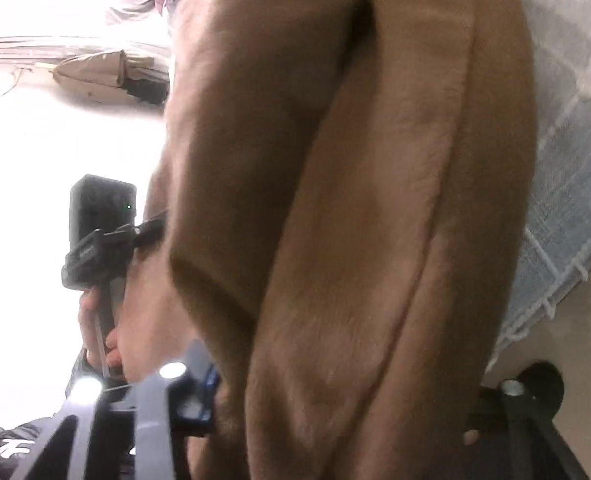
1. how far is it the spot at 252,216 to the spot at 155,66
[a] 8.1 feet [b] 12.8 feet
a
2. Length of the straight line joining the spot at 105,26 and the spot at 149,129?
[a] 1.7 feet [b] 6.2 feet [c] 3.3 feet [d] 0.9 feet
c
3. From where this photo was taken, how far away is the spot at 149,129?
[a] 4.5 feet [b] 6.7 feet
b
4. The spot at 533,235 is how far from the camera?
[a] 0.5 feet [b] 0.3 feet
a
